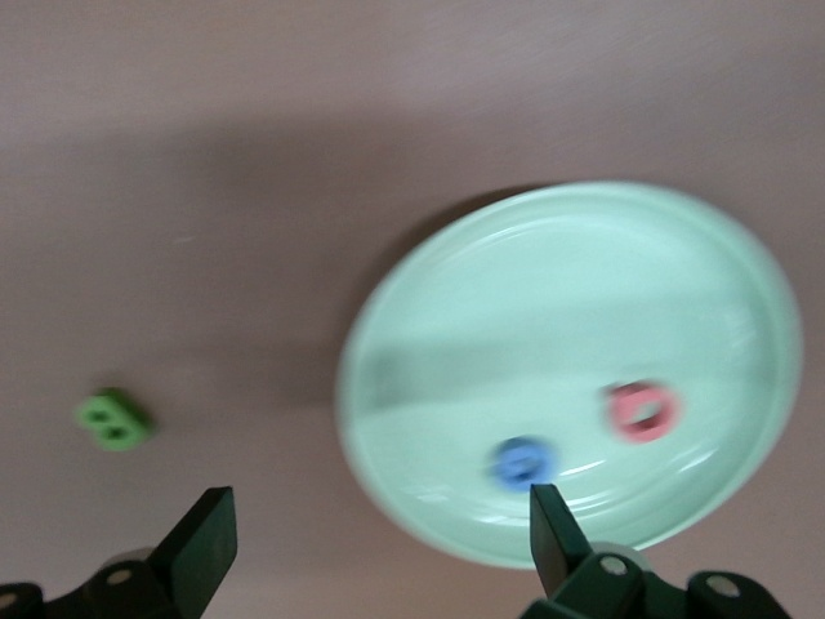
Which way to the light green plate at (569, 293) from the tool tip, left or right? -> Right
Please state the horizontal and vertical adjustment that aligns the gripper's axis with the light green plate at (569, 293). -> Right: 0.081 m and up: 0.060 m
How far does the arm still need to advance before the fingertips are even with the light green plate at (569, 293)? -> 0.068 m
